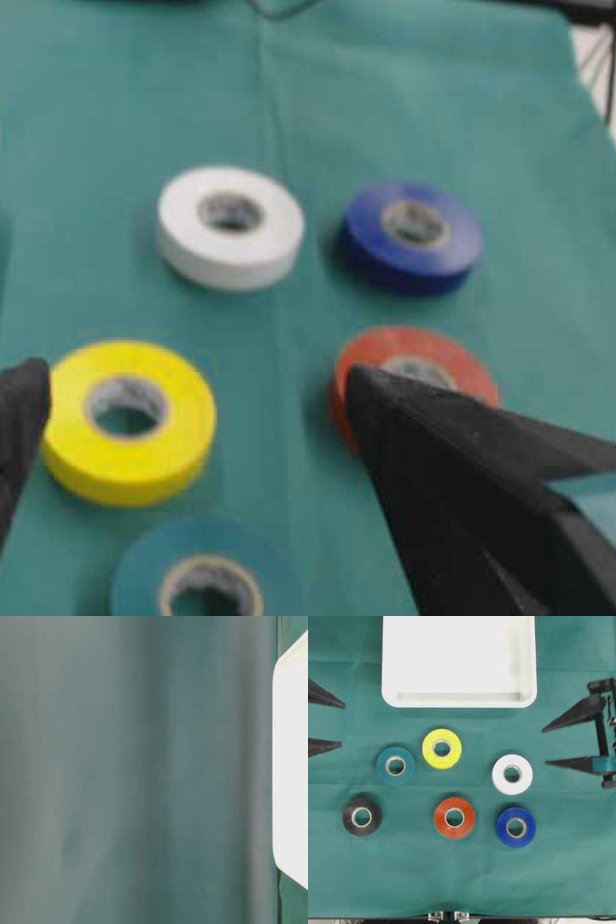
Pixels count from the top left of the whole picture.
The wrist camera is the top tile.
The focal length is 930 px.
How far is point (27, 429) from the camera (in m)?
0.155
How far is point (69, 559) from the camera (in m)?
0.357
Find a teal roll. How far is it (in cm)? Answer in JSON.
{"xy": [143, 597], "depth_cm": 33.0}
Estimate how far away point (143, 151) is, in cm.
54.1
